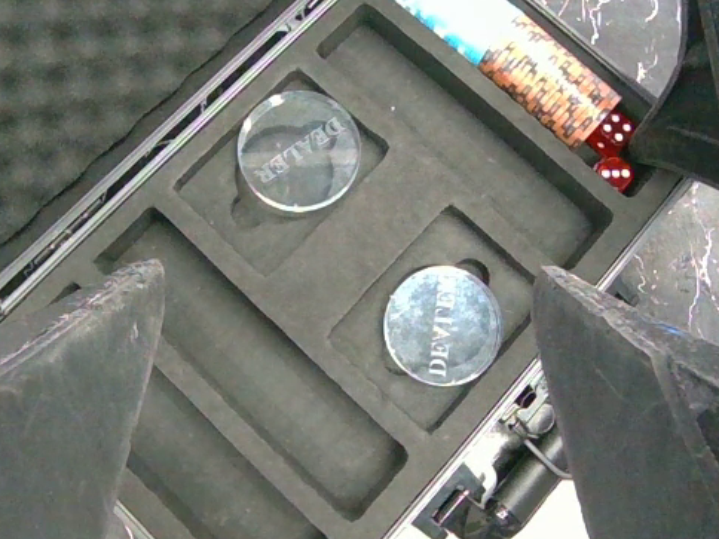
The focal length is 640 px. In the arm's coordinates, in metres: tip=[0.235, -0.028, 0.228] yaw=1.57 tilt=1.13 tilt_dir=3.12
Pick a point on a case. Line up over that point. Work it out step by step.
Case: at (176, 17)
Where the gripper would land: (332, 322)
Error right in the image ≈ -0.079 m
Error up in the image ≈ 0.144 m
Image right, in the arm's axes = (cos(yaw), sin(yaw)) = (cos(1.57), sin(1.57)) = (0.001, 1.000)
Image up, in the arm's axes = (-sin(yaw), cos(yaw)) = (-1.000, 0.001)
Move = error right * image right + error up * image up = -0.079 * (0.001, 1.000) + 0.144 * (-1.000, 0.001) = (-0.144, -0.079) m
Target = tip + move = (0.235, -0.028) + (-0.144, -0.079) = (0.091, -0.107) m
Length of the move = sqrt((-0.144)^2 + (-0.079)^2) = 0.164 m
Already lined up (within 0.02 m)? 0.164 >= 0.02, so no
